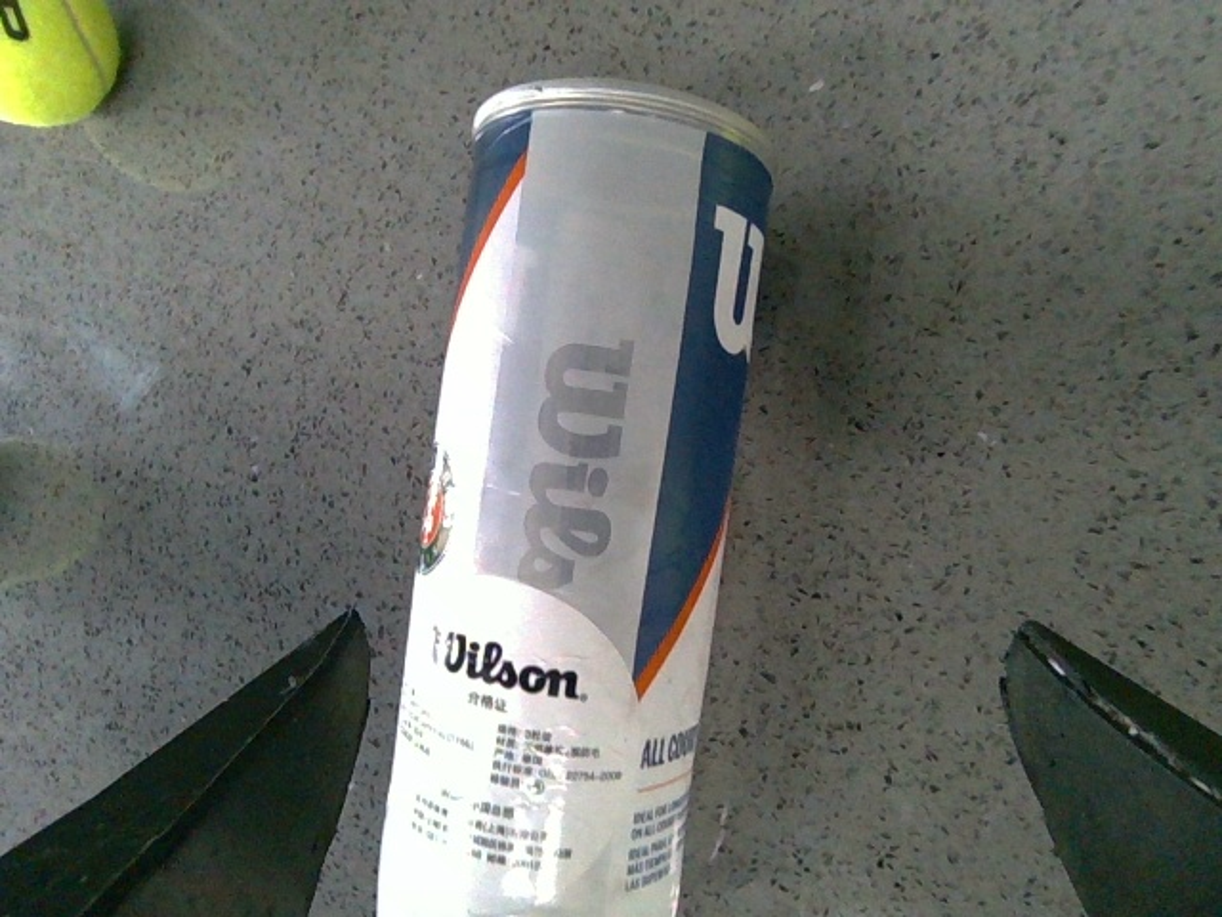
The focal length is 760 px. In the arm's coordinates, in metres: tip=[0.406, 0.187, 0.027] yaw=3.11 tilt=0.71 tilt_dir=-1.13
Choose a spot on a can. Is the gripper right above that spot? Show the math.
Can: at (600, 348)
Spot straight below the gripper: (790, 589)
Offset right in the image ≈ -0.029 m
Offset up in the image ≈ 0.052 m
Image right, in the arm's axes = (cos(yaw), sin(yaw)) = (cos(3.11), sin(3.11)) = (-1.000, 0.032)
Image up, in the arm's axes = (-sin(yaw), cos(yaw)) = (-0.032, -1.000)
Move = offset right × image right + offset up × image up = -0.029 × (-1.000, 0.032) + 0.052 × (-0.032, -1.000) = (0.027, -0.053) m
Target = tip + move = (0.406, 0.187) + (0.027, -0.053) = (0.433, 0.134) m
Distance to move = √(0.027² + (-0.053)²) = 0.059 m
Lined up (within 0.02 m)? 0.059 ≥ 0.02, so no
